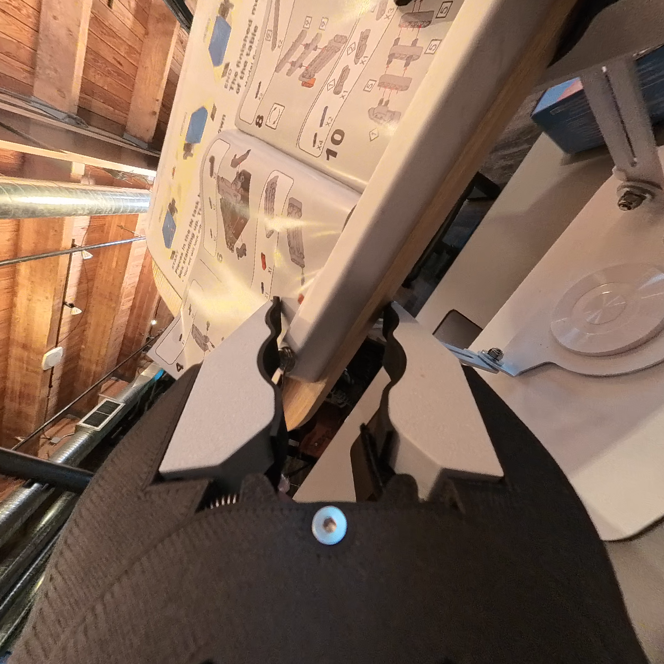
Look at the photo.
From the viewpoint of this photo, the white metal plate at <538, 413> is 19 cm away.
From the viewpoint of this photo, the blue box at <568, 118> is 23 cm away.
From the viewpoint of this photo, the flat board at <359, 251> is 10 cm away.
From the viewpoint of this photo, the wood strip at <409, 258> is 12 cm away.
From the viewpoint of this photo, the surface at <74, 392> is 499 cm away.
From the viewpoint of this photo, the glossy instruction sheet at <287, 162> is 14 cm away.
